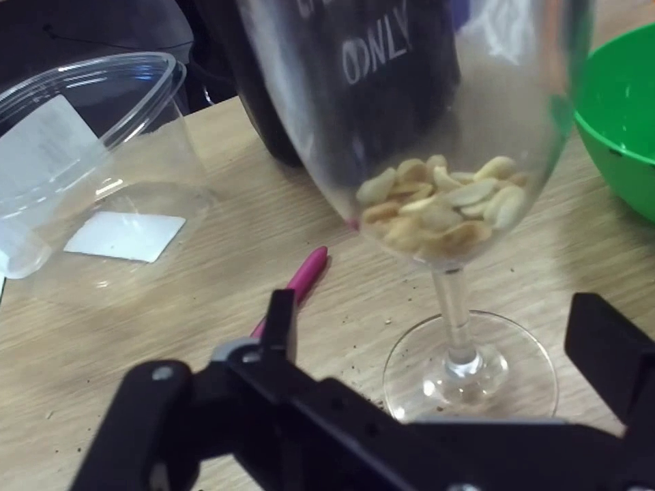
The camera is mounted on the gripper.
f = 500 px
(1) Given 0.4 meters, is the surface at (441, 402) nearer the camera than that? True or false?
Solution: true
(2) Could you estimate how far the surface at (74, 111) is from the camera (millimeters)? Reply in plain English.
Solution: In this image, the depth of the surface at (74, 111) is roughly 417 millimeters.
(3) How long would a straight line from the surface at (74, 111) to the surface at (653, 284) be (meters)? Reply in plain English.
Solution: The distance of the surface at (74, 111) from the surface at (653, 284) is about 0.428 meters.
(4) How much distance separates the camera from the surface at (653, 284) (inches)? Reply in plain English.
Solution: Relative to the camera, the surface at (653, 284) sits at a depth of 9.8 inches.
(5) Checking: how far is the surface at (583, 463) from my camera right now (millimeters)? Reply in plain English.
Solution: The distance between the lens and the surface at (583, 463) is 84 millimeters.
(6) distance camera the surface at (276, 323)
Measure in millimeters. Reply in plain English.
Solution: The surface at (276, 323) is at a depth of 133 millimeters.
